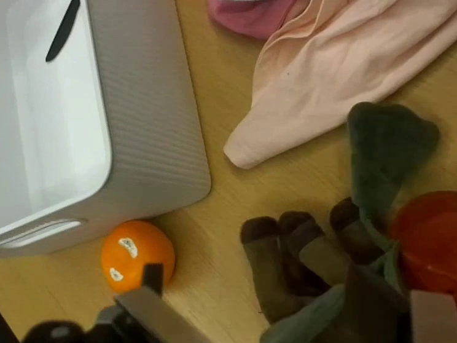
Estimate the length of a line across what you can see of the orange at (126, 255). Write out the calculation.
Real size ≈ 7.3 cm
Edges: (101, 261), (172, 247)
Apparent size = sqrt((172 - 101)^2 + (261 - 247)^2) = 72 px
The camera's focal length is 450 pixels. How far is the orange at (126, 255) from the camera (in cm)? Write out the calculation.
Distance from the camera = focal length * real size / apparent size = 450 * 7.3 / 72 = 45.6 cm
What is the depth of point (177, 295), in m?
0.477
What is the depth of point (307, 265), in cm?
33.4
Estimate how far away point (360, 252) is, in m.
0.329
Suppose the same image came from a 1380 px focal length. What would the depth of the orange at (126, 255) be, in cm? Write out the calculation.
Distance from the camera = focal length * real size / apparent size = 1380 * 7.3 / 72 = 139.9 cm
